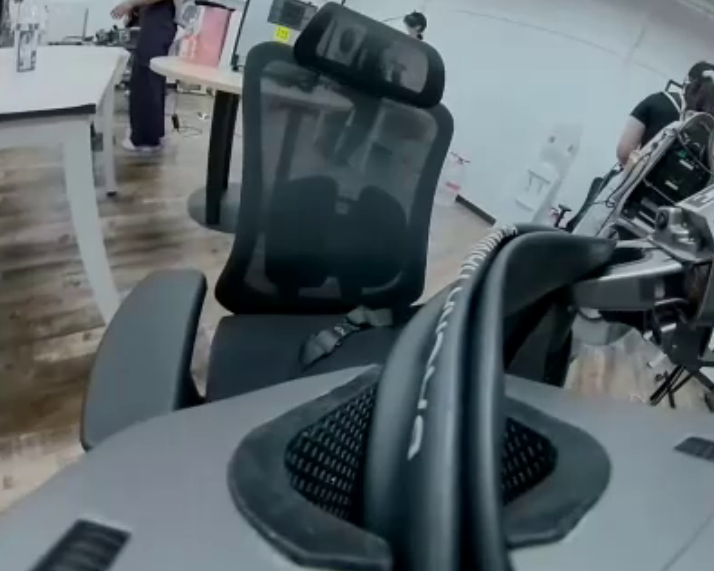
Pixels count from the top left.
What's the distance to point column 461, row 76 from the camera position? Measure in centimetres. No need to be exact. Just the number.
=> 235
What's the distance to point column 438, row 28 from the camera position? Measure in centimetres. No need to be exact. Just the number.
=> 232
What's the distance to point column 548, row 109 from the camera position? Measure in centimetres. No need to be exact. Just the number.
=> 182
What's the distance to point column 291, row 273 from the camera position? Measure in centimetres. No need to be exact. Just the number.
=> 59
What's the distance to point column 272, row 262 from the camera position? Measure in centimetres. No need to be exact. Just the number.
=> 56
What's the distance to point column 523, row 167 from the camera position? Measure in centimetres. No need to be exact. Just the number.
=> 220
